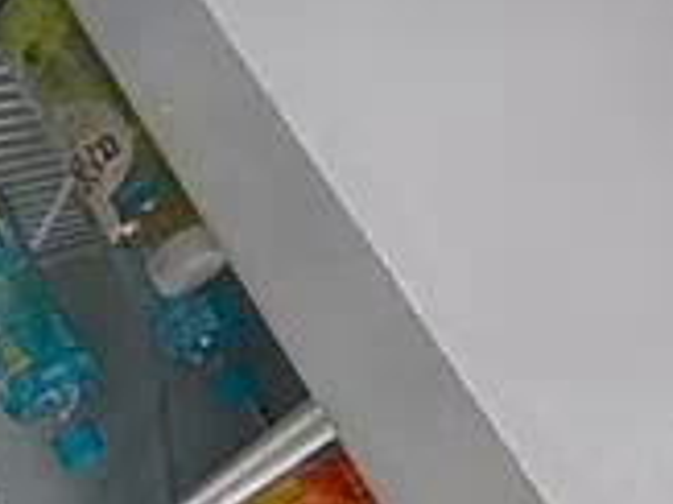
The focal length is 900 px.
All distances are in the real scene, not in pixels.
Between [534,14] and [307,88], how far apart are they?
0.13m

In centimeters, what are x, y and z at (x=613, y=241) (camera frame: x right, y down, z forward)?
(7.5, -0.3, 27.5)

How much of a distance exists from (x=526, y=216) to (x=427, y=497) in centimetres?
8.3

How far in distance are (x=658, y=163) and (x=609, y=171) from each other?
0.092 feet

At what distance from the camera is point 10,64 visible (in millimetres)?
468

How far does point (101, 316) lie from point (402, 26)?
58.6 centimetres

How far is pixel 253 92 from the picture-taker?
9.11 inches

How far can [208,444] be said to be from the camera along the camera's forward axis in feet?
2.61

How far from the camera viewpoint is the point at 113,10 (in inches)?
10.20

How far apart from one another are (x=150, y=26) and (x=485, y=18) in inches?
4.72

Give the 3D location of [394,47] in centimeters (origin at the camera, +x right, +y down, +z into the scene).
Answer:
(1.5, -6.0, 27.5)

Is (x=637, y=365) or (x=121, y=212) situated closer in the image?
(x=637, y=365)

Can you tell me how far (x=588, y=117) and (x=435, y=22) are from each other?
0.192ft

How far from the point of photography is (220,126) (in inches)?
9.44

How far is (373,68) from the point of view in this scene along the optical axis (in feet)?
0.86

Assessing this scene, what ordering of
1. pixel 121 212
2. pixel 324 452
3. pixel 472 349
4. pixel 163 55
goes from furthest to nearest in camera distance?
pixel 121 212
pixel 324 452
pixel 163 55
pixel 472 349

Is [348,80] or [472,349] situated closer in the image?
[472,349]

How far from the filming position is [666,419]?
0.24 metres

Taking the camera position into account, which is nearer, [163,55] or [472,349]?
[472,349]

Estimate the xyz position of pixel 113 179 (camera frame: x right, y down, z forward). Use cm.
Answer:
(-11.0, -3.6, 43.2)

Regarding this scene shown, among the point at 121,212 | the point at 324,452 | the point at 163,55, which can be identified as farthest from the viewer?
the point at 121,212

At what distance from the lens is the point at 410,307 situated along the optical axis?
0.21m

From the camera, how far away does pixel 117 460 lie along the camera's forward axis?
730 millimetres
